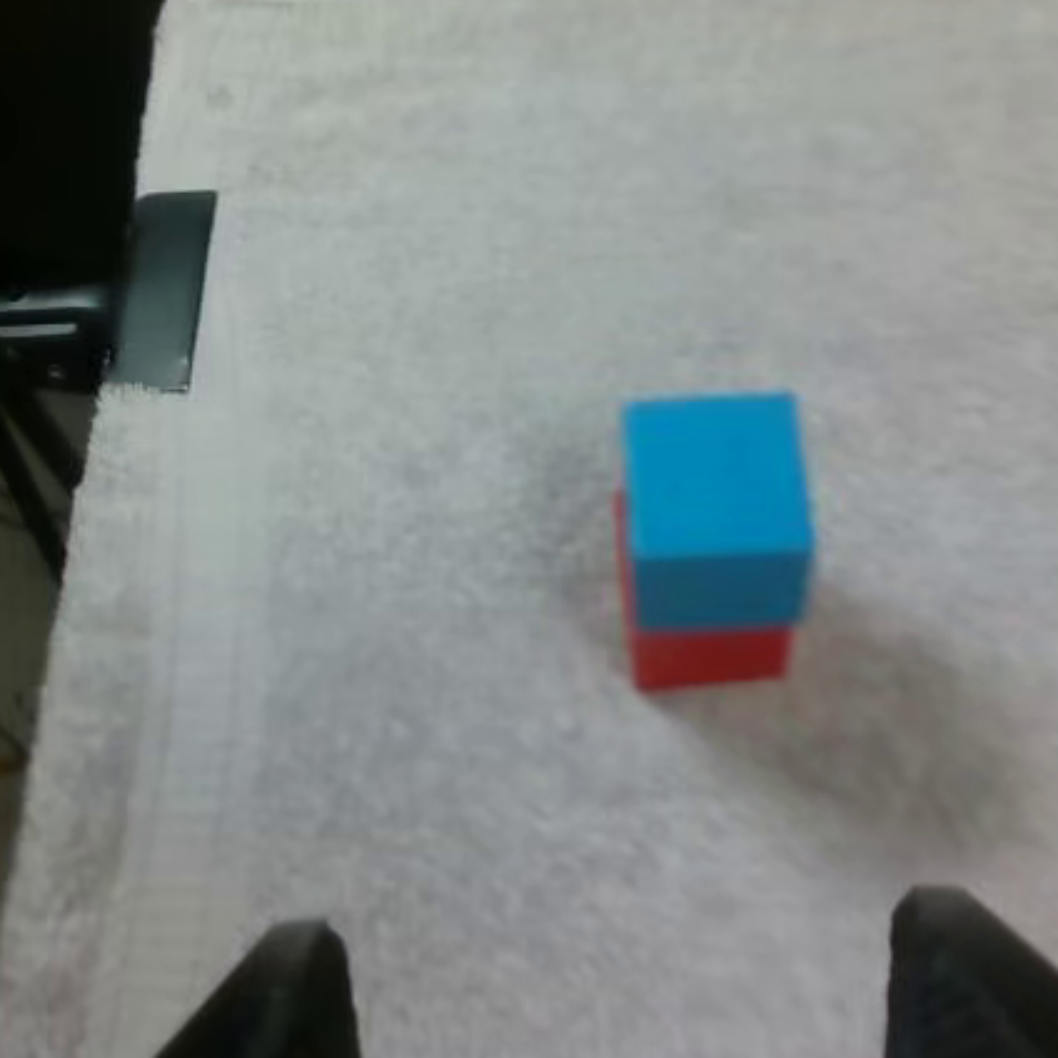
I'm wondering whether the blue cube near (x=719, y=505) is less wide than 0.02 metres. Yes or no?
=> no
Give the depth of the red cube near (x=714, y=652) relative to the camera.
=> 0.361 metres
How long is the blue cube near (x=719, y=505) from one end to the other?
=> 0.052 metres
